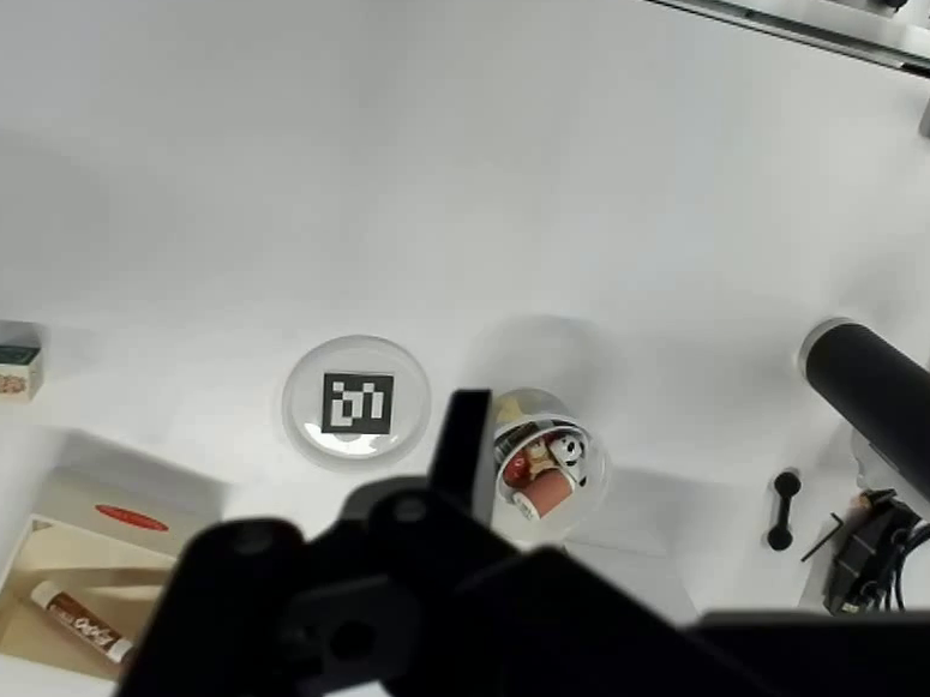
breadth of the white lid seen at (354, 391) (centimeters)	12
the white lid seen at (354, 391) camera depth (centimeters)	72
